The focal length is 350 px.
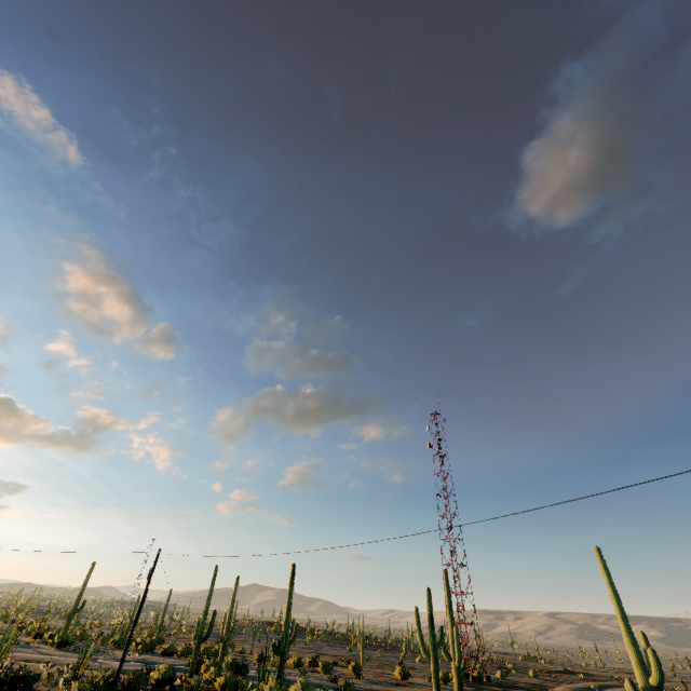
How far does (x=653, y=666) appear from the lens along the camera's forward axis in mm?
18172

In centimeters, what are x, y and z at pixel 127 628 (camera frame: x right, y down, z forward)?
(-3963, 5163, 6294)

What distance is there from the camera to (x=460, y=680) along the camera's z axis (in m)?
26.7

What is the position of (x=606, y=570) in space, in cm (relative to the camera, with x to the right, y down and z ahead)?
(1625, 1403, 2153)

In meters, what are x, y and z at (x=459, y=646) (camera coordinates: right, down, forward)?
(8.99, 23.74, 27.28)

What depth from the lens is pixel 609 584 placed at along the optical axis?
2109cm

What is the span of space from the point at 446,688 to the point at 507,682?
2696cm

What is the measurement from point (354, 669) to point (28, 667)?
43.7m

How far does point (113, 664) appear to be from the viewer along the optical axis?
129ft

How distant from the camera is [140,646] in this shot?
2175 inches

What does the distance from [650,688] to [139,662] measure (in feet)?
177

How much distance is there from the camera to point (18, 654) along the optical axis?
39.7 meters

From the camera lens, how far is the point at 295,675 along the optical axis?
1839 inches

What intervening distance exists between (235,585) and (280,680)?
20311mm

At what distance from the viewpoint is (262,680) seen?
2731 centimetres

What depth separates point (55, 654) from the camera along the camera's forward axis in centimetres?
4334
